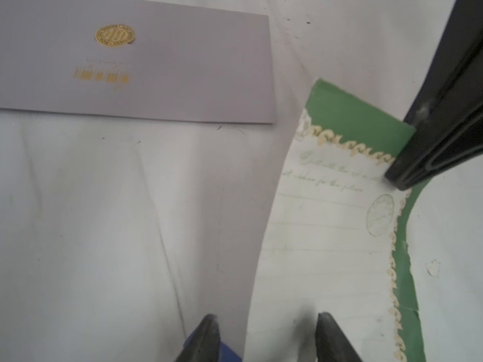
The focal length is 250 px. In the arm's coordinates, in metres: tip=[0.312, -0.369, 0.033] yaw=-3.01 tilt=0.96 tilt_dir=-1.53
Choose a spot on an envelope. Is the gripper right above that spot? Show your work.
Envelope: at (31, 65)
Where the gripper would land: (270, 328)
Offset right in the picture ≈ -0.146 m
Offset up in the picture ≈ 0.136 m
Picture right, in the arm's axes = (cos(yaw), sin(yaw)) = (cos(-3.01), sin(-3.01)) = (-0.991, -0.131)
Picture up, in the arm's axes = (-sin(yaw), cos(yaw)) = (0.131, -0.991)
Move = offset right × picture right + offset up × picture up = -0.146 × (-0.991, -0.131) + 0.136 × (0.131, -0.991) = (0.163, -0.116) m
Goal = tip + move = (0.312, -0.369) + (0.163, -0.116) = (0.475, -0.485) m
Distance to move = √(0.163² + (-0.116)²) = 0.200 m
Lined up (within 0.02 m)? 0.200 ≥ 0.02, so no
